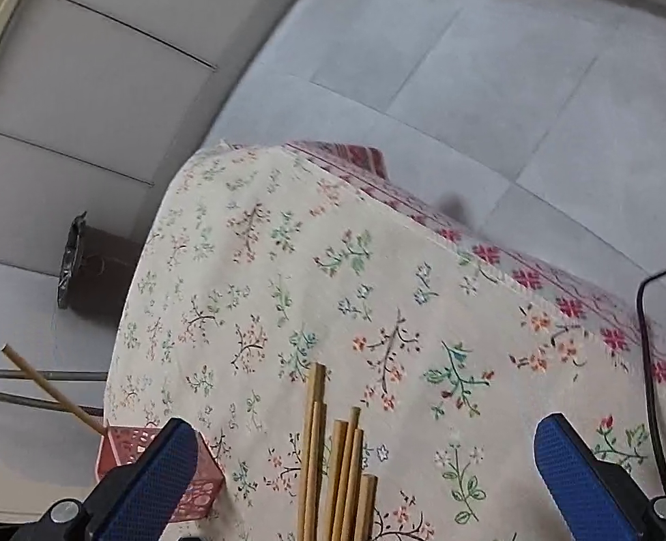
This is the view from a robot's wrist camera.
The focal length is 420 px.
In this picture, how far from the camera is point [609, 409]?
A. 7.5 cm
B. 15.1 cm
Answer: B
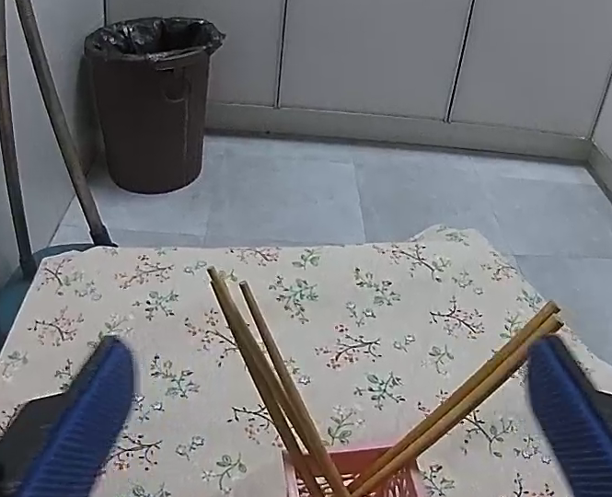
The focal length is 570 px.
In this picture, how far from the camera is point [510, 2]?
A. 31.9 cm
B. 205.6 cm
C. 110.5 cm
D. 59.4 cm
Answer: C
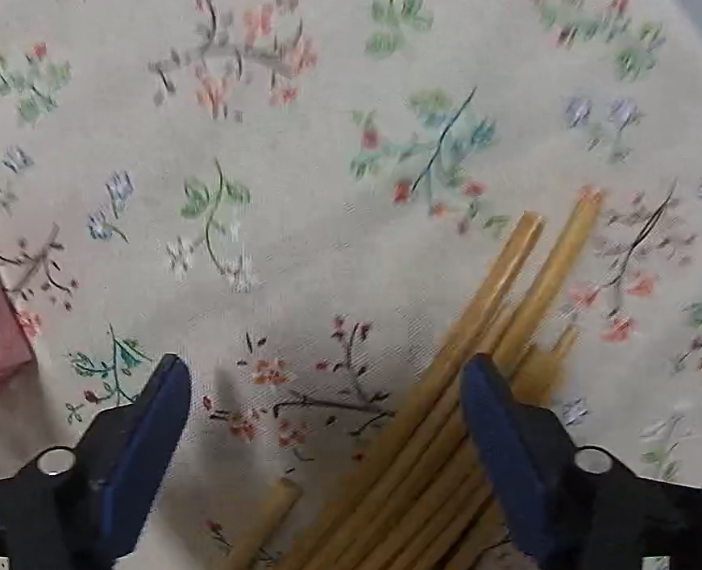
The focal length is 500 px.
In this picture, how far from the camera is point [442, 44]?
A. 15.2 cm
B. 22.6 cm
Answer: A
